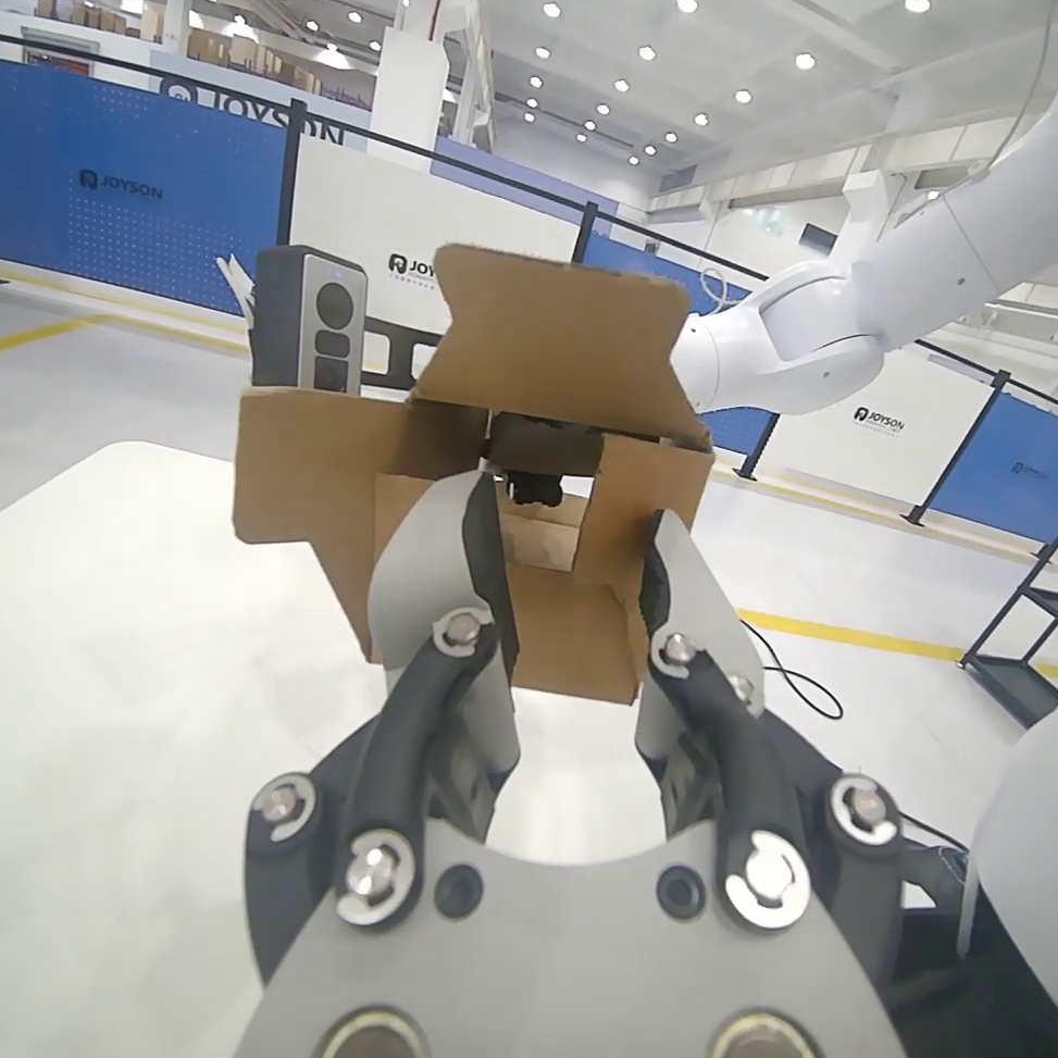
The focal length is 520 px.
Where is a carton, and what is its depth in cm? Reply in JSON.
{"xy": [568, 347], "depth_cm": 9.2}
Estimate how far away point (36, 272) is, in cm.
243.0
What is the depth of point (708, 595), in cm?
10.2
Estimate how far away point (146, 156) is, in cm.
225.4
